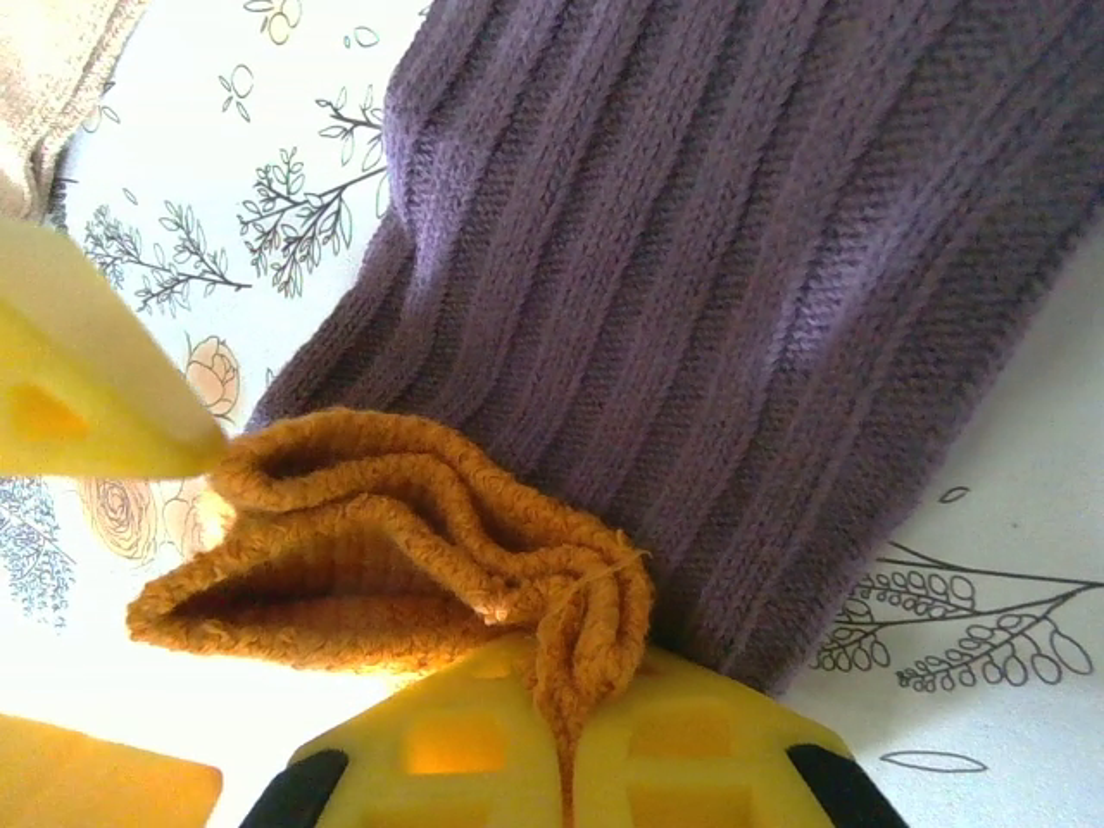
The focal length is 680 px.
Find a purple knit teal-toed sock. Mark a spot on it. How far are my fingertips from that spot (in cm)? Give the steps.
Where the fingertips would meet: at (565, 670), depth: about 9.3 cm
Purple knit teal-toed sock: at (711, 257), depth: about 7.4 cm
Ahead = object depth - fingertip depth = 7.4 - 9.3 = -1.9 cm
Right of the fingertips: about 1.6 cm
Down from the fingertips: about -5.3 cm
Straight-line distance = sqrt(ahead^2 + right^2 + down^2) = sqrt((-1.9)^2 + 1.6^2 + (-5.3)^2) = 5.9 cm
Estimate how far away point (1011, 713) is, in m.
0.075
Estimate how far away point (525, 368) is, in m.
0.087
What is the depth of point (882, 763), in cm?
8.3
